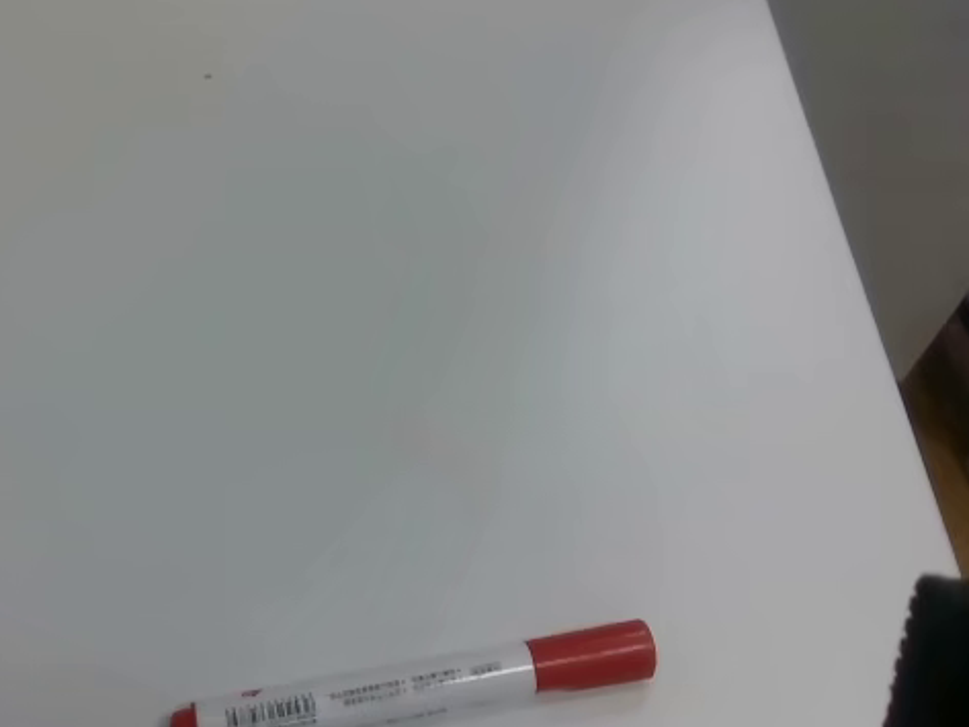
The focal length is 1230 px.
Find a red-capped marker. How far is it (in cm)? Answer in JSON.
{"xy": [408, 691], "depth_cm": 35.6}
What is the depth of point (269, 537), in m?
0.40
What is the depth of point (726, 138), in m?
0.51
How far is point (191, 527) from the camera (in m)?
0.40
